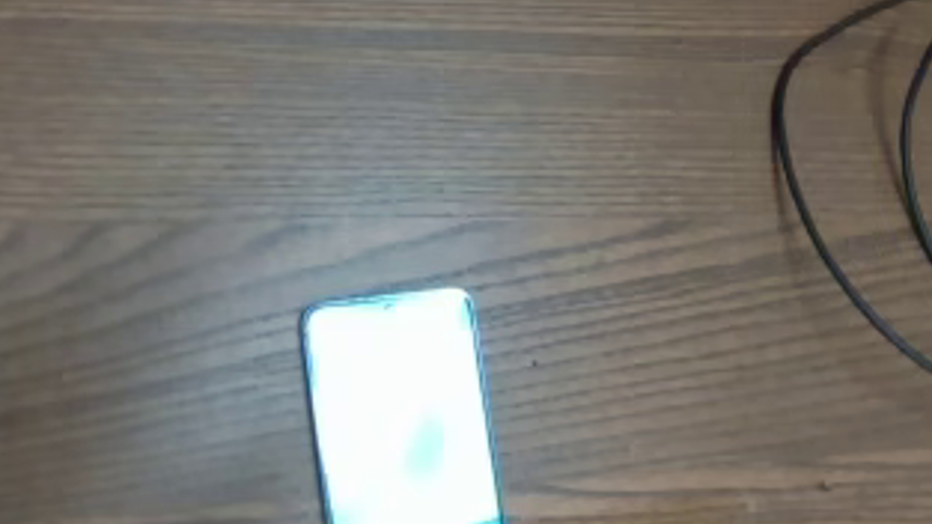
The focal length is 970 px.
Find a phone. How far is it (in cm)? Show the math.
Location: (394, 364)
Edges: (326, 496), (494, 472)
Apparent span = sqrt((494 - 326)^2 + (496 - 472)^2) = 170 px
Physical span: about 7.3 cm
Distance from the camera = focal length * physical span / apparent span = 970 * 7.3 / 170 = 41.7 cm
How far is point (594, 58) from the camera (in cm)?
47.5
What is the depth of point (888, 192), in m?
0.506
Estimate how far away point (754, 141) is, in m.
0.491
